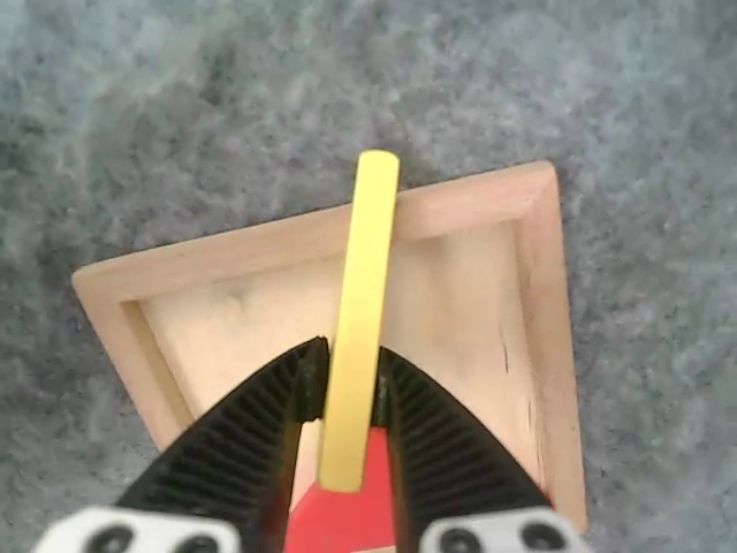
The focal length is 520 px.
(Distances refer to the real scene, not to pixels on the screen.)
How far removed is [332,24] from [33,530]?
0.193 m

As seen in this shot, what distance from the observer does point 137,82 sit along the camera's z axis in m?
0.119

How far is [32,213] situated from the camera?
0.434 feet

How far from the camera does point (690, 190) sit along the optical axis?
130 mm

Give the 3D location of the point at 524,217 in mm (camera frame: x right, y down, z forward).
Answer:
(35, -14, 124)

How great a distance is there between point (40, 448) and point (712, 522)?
0.223 meters

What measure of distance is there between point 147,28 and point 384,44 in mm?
52

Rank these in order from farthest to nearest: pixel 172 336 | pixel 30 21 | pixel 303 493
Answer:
pixel 303 493 > pixel 172 336 > pixel 30 21

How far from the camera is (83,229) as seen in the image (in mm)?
134

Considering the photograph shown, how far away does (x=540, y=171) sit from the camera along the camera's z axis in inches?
4.69

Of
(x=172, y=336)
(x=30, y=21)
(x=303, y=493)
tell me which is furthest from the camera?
(x=303, y=493)

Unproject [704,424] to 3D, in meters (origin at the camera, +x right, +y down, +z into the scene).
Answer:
(0.099, 0.045, 0.159)

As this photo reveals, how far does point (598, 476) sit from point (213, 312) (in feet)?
0.429

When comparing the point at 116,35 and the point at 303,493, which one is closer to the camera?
the point at 116,35

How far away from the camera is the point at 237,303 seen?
140 millimetres

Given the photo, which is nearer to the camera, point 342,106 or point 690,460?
point 342,106

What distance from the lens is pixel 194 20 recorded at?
0.114 metres

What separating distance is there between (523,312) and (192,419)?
4.00 inches

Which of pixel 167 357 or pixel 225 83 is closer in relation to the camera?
pixel 225 83

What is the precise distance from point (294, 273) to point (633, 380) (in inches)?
4.07

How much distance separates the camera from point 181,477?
0.083 metres

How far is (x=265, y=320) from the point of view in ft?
0.468

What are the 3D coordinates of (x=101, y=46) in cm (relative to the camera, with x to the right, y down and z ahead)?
(-6.2, -5.1, 11.6)
